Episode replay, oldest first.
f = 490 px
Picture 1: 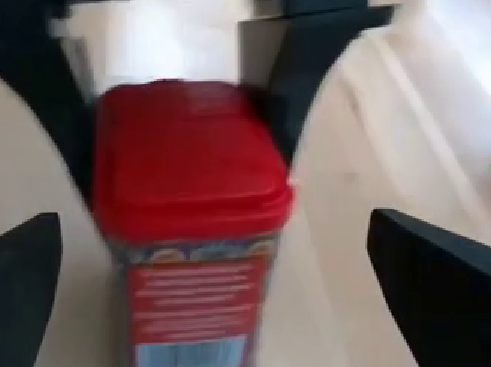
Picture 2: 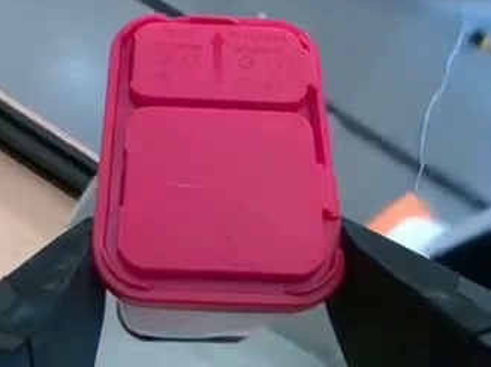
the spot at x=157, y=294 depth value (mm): 84
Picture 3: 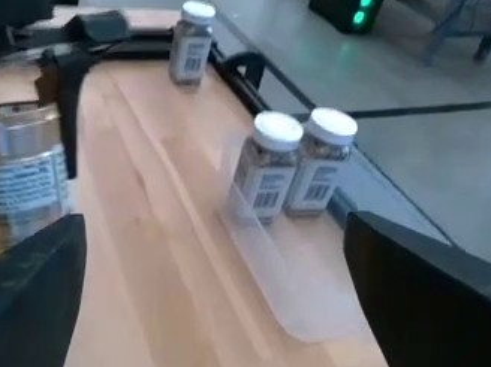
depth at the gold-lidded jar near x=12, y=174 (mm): 248
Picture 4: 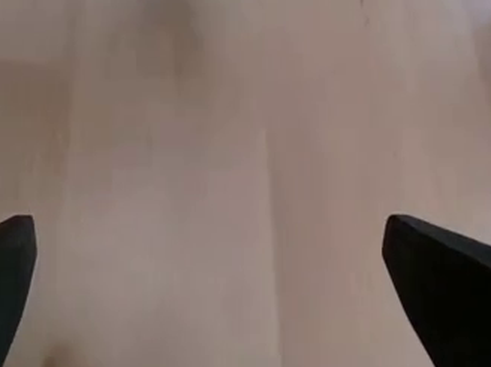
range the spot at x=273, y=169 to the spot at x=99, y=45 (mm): 100
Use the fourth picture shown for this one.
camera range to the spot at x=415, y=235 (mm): 107
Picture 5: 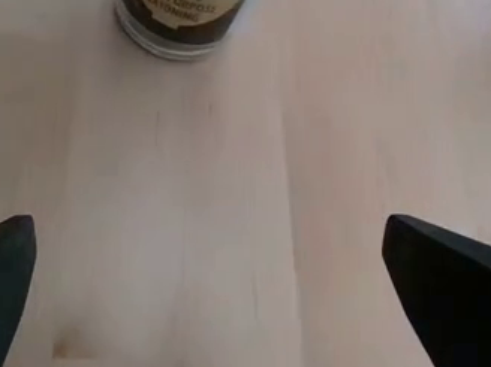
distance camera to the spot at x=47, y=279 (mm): 170
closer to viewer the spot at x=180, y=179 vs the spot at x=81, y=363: spot at x=81, y=363
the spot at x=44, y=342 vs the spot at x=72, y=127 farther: spot at x=72, y=127
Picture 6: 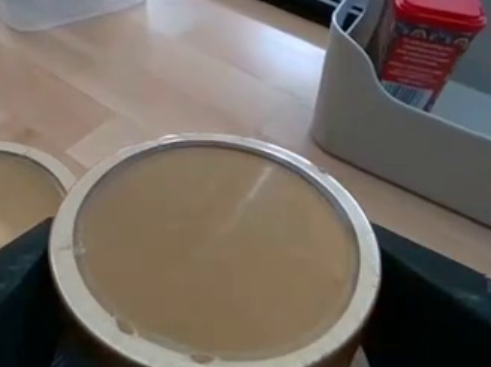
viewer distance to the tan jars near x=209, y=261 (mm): 85
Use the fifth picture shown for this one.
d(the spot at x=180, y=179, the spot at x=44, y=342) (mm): 81
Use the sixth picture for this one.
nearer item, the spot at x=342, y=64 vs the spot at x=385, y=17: spot at x=342, y=64
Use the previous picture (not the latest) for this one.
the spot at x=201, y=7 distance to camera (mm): 185
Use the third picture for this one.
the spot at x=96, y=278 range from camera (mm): 400
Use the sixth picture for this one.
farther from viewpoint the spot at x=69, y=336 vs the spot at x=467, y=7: spot at x=467, y=7
